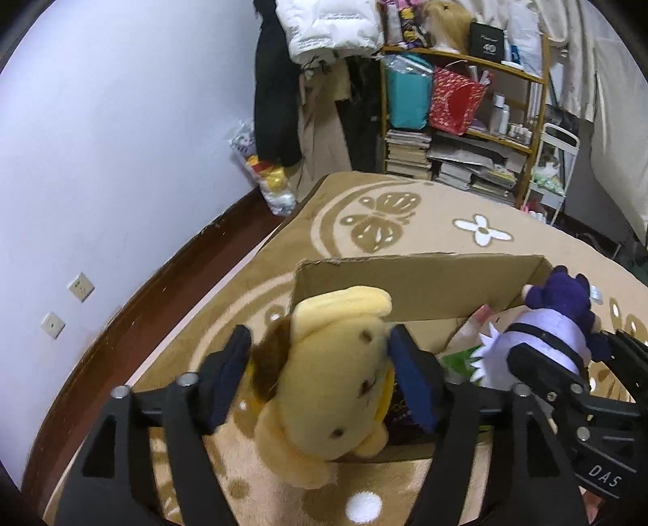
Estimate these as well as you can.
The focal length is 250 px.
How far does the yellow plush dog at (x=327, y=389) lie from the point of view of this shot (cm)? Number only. 9.6
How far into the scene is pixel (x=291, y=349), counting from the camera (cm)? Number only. 10.9
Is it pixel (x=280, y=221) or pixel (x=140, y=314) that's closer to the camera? pixel (x=140, y=314)
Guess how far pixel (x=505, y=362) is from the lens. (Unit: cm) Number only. 10.9
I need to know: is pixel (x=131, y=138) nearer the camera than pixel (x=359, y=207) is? No
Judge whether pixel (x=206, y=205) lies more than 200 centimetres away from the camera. No
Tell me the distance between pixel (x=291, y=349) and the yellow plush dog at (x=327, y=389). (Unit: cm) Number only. 2.5
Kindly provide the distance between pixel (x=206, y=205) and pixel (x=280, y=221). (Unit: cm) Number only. 37.8
